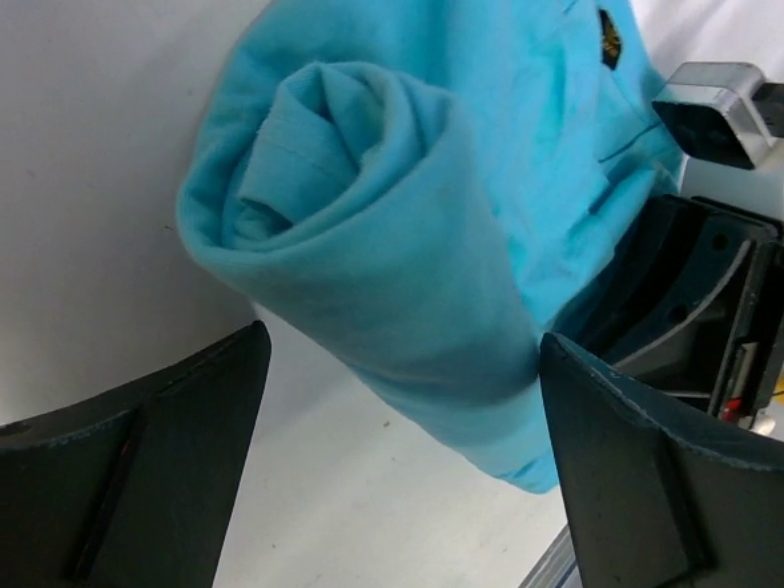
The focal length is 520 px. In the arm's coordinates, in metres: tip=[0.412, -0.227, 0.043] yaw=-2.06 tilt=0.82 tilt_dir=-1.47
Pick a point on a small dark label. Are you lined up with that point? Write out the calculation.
Small dark label: pixel (610, 36)
Going straight down, the gripper lands at: (403, 341)
Offset right in the picture ≈ 0.115 m
Offset up in the picture ≈ 0.079 m
Picture right, in the arm's axes = (cos(yaw), sin(yaw)) = (cos(-2.06), sin(-2.06)) = (-0.470, -0.883)
Picture up, in the arm's axes = (-sin(yaw), cos(yaw)) = (0.883, -0.470)
Move = offset right × picture right + offset up × picture up = 0.115 × (-0.470, -0.883) + 0.079 × (0.883, -0.470) = (0.016, -0.139) m
Goal = tip + move = (0.412, -0.227) + (0.016, -0.139) = (0.428, -0.366) m
Distance to move = √(0.016² + (-0.139)²) = 0.140 m
Lined up (within 0.02 m)? 0.140 ≥ 0.02, so no
